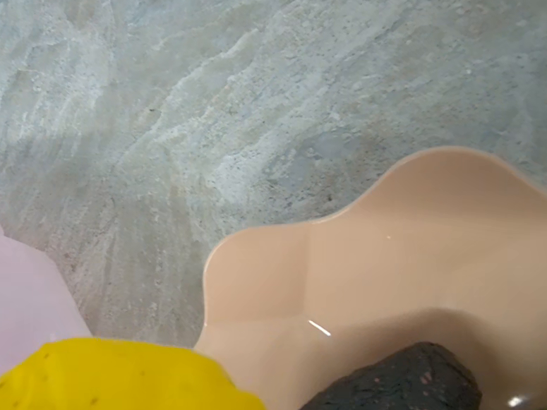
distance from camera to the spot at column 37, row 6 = 17.3 in
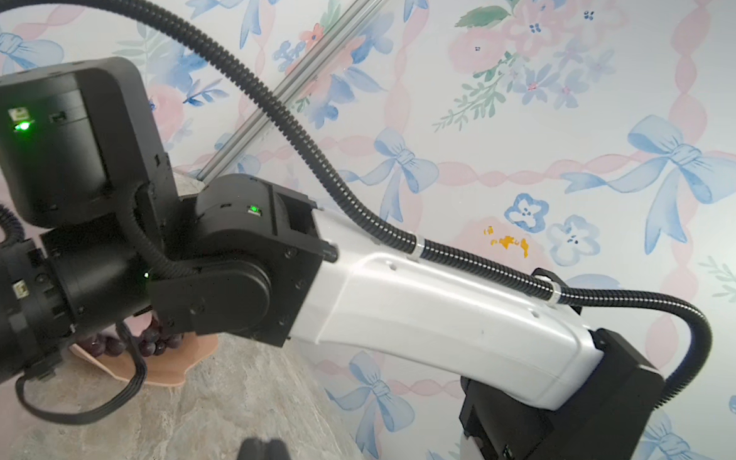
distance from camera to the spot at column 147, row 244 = 6.9 in
